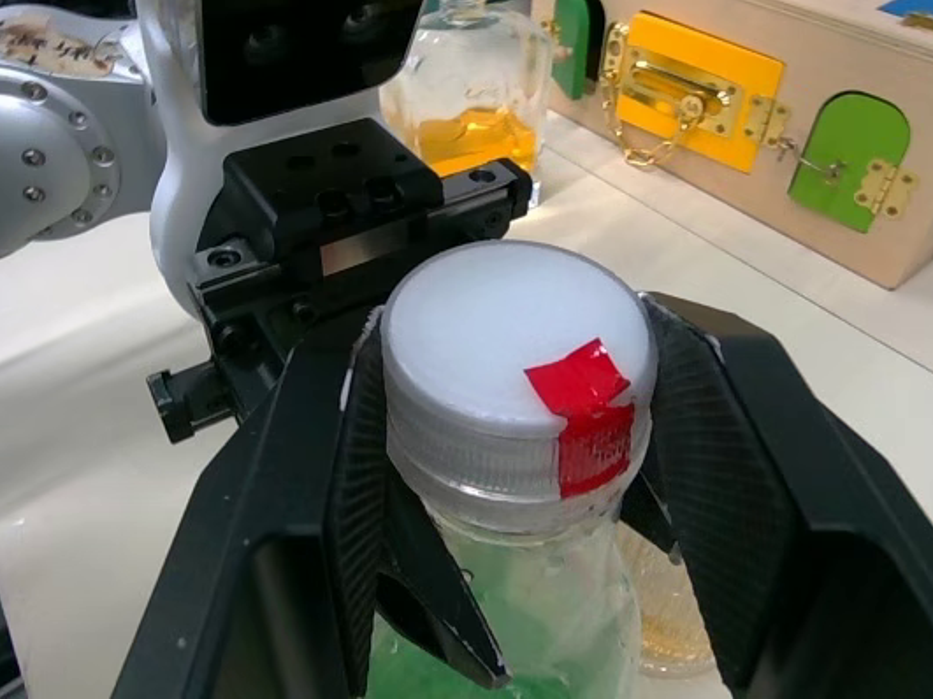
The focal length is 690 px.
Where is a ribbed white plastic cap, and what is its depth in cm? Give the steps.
Pixel: (487, 311)
Opposite edges: (519, 243), (519, 531)
Span in pixels = 531 − 243 = 288 px
Real span ≈ 4.1 cm
Depth = focal length × real span ÷ span in pixels = 690 × 4.1 ÷ 288 = 9.8 cm
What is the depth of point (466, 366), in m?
0.086
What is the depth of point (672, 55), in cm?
43.3
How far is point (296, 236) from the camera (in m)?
0.130
